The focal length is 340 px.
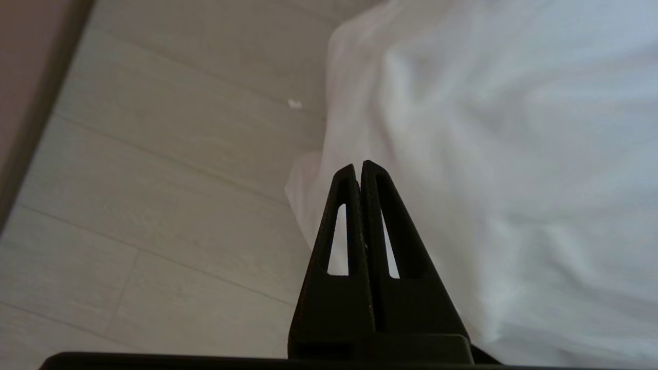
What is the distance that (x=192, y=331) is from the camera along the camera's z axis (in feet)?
2.434

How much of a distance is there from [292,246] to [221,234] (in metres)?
0.156

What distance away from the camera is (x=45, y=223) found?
2.395ft

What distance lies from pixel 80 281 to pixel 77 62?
1.577 feet

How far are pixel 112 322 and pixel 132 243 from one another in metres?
0.200

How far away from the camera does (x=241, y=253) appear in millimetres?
727

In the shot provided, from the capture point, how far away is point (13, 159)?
2.206ft

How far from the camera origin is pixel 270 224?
724 millimetres

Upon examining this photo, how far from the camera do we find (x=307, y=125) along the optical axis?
2.394ft

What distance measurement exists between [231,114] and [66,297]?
0.564 metres

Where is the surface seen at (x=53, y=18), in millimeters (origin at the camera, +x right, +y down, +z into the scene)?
(-544, -331, 644)

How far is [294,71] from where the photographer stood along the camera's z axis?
726mm

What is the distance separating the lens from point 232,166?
72.2cm

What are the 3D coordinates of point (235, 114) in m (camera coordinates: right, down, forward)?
(-0.209, -0.159, 0.723)

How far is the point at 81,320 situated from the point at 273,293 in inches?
17.68

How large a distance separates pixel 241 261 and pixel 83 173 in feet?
1.289

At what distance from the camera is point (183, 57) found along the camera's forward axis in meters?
0.712

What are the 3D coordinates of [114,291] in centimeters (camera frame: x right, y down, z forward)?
(-49.4, 23.3, 74.8)
